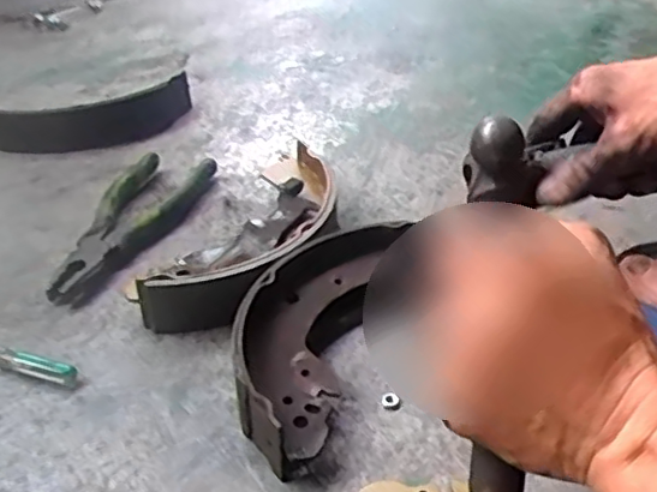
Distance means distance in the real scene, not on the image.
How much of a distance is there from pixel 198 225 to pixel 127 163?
13.9 cm

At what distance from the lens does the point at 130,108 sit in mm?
711

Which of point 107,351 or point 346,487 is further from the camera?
point 107,351

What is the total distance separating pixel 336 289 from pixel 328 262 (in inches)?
0.92

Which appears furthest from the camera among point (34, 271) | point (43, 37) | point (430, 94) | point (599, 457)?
point (43, 37)

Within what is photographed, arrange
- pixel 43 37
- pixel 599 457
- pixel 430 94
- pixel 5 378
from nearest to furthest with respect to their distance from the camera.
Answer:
pixel 599 457
pixel 5 378
pixel 430 94
pixel 43 37

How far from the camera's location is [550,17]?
38.59 inches

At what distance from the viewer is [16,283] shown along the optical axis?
1.684 feet

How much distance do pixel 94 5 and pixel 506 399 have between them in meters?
1.209

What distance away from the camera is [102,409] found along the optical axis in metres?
0.426

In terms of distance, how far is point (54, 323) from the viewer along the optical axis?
0.485 metres

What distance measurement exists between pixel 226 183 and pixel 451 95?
29.4cm

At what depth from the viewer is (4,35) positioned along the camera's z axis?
1121 millimetres

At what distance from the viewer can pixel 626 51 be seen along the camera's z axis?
0.915 m

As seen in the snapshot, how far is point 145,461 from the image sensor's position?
15.69 inches

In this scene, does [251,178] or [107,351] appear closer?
[107,351]

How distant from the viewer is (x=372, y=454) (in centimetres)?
41.0

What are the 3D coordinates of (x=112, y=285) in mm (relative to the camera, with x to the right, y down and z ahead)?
(-149, 27, 515)

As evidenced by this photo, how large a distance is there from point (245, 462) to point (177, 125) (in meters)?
0.428

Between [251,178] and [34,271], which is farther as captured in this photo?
[251,178]

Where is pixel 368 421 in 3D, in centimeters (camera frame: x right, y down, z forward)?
(2.3, 10.1, 42.5)

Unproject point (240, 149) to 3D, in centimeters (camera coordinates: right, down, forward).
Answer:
(-8.2, -9.1, 69.8)

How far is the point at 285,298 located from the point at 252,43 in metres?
0.599
